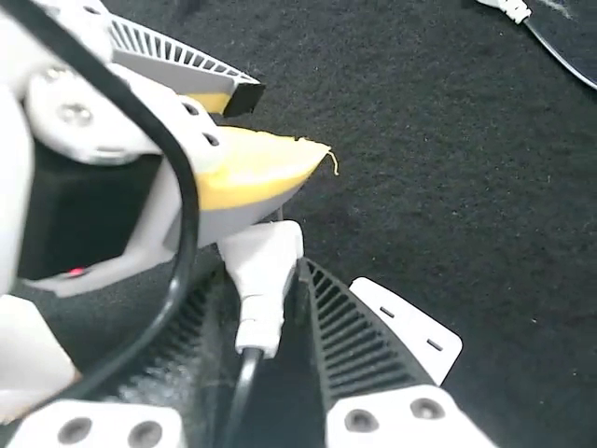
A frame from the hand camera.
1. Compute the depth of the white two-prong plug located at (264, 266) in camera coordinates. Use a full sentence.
The white two-prong plug located at (264, 266) sits 11.7cm from the camera.
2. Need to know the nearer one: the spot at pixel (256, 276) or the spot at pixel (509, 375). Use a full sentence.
Of the two, the spot at pixel (256, 276) and the spot at pixel (509, 375), the one nearest the camera is the spot at pixel (256, 276).
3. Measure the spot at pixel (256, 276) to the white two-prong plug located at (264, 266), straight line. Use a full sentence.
The vector from the spot at pixel (256, 276) to the white two-prong plug located at (264, 266) has a length of 0.4cm.
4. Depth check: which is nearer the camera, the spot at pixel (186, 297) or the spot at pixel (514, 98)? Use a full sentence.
Between the spot at pixel (186, 297) and the spot at pixel (514, 98), the one that comes first in depth is the spot at pixel (186, 297).
